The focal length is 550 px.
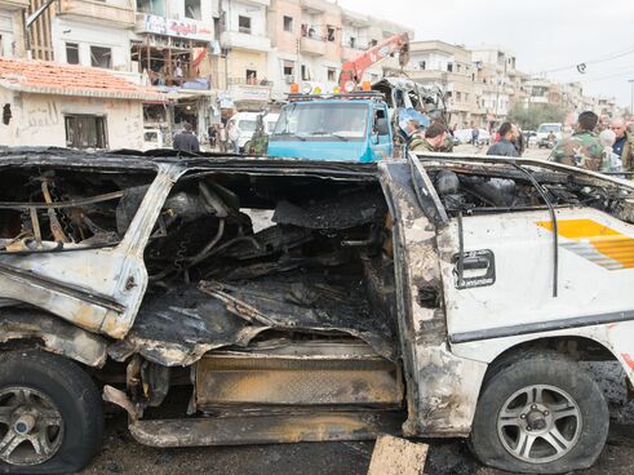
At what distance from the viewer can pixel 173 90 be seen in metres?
30.0

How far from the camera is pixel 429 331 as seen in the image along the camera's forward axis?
288cm

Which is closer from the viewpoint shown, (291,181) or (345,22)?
(291,181)

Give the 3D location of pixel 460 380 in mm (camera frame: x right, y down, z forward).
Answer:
(751, 747, 2895)

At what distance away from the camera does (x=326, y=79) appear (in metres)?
46.2

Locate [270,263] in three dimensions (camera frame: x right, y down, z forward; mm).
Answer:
(-375, 214, 4468)

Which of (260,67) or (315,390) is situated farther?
(260,67)

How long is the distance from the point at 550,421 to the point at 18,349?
2949 mm

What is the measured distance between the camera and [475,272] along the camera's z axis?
292 cm

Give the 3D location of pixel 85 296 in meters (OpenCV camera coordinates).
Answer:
(-1.22, 0.31, 2.91)

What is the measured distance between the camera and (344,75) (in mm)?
16876

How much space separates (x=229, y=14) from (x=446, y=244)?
3876 centimetres

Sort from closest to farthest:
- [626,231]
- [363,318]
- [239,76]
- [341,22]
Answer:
[626,231], [363,318], [239,76], [341,22]

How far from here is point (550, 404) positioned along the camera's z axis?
121 inches

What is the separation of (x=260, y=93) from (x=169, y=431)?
34584 millimetres

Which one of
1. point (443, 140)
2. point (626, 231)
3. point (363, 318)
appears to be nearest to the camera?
point (626, 231)

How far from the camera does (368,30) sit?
53.2 metres

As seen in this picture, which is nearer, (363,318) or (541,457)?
(541,457)

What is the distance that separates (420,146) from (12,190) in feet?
15.9

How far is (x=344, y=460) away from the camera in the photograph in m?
3.24

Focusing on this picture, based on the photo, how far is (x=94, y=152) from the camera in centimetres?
355

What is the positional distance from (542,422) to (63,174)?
3372mm

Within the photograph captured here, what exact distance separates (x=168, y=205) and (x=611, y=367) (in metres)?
3.78
